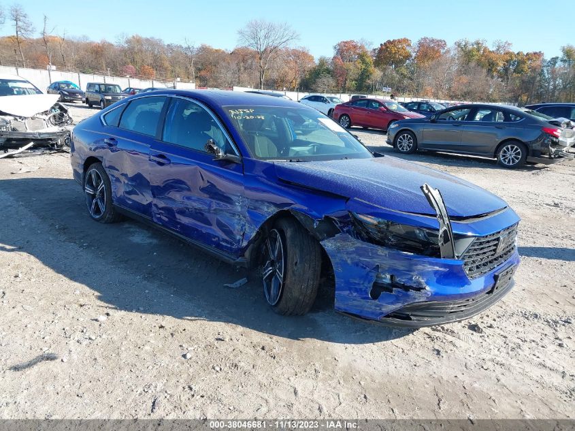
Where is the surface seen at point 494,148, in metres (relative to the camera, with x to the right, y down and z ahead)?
(5.78, -1.86, 11.41)

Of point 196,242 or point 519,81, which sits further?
point 519,81

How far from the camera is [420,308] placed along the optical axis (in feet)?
8.69

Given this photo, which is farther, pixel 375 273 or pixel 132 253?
pixel 132 253

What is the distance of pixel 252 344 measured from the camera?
9.59ft

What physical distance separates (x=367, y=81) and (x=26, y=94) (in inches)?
2692

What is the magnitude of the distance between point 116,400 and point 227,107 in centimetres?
259

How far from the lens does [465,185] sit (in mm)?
3502

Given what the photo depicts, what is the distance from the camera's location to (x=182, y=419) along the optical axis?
224 cm

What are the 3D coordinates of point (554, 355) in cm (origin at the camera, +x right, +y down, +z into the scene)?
(196, 102, 300)

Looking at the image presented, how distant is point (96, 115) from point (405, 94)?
69.5 m

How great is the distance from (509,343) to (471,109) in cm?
1029

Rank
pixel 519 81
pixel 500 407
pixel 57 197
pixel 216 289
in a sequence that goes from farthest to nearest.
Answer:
pixel 519 81 → pixel 57 197 → pixel 216 289 → pixel 500 407

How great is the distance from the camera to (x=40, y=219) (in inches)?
209

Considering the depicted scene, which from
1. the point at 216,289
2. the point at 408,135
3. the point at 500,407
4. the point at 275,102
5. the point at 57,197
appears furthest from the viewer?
the point at 408,135

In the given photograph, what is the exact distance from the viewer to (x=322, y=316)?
10.9 feet

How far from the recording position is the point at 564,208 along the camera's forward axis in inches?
287

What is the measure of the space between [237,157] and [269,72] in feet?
217

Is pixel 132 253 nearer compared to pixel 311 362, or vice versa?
pixel 311 362

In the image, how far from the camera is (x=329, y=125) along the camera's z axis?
451cm

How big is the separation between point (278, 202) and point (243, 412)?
1461 mm

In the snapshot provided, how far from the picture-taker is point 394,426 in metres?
2.27

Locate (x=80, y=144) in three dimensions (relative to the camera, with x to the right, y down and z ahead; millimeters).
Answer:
(-2762, -945, 5457)
